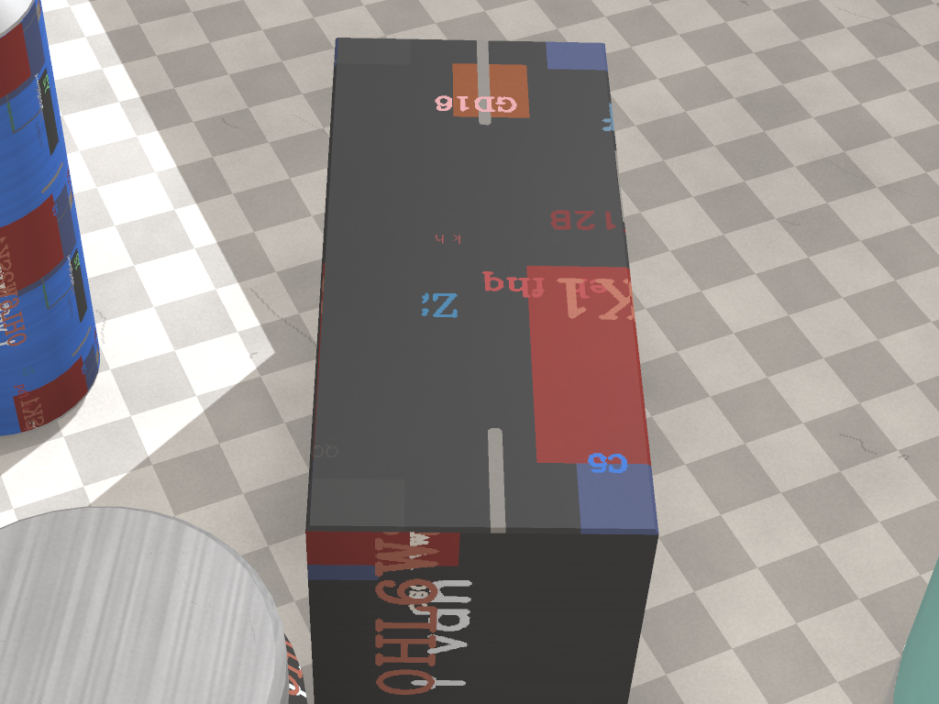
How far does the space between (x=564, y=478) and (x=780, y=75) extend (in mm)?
289

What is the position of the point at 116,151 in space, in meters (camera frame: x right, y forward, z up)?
(-0.112, 0.566, 0.064)

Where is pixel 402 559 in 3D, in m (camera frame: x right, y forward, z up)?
(-0.013, 0.354, -0.041)

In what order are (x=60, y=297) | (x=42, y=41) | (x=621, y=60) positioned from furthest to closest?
1. (x=621, y=60)
2. (x=60, y=297)
3. (x=42, y=41)

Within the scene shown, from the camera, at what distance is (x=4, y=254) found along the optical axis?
1.422 ft

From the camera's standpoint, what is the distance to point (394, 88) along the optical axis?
0.44m

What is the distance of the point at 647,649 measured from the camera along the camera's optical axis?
44.4 cm

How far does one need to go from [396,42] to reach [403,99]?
23 millimetres

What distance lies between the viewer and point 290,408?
19.46 inches

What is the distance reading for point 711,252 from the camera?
0.54 meters

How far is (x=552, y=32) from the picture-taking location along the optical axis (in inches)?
24.31

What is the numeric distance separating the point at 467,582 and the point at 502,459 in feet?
0.09

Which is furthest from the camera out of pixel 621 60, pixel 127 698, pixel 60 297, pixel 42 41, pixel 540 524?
pixel 621 60

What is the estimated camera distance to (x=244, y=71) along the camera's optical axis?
59.6cm

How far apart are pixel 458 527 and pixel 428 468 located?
1.6 cm

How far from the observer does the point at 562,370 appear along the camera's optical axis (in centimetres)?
37.8

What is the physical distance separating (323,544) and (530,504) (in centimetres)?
4.2

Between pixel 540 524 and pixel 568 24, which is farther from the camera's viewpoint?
pixel 568 24

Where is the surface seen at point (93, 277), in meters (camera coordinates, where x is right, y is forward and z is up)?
(-0.111, 0.527, 0.022)

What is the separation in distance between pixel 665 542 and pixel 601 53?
0.13 m

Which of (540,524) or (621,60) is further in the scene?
(621,60)

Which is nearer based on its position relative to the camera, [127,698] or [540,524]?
[127,698]

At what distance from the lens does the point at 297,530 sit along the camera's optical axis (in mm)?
465
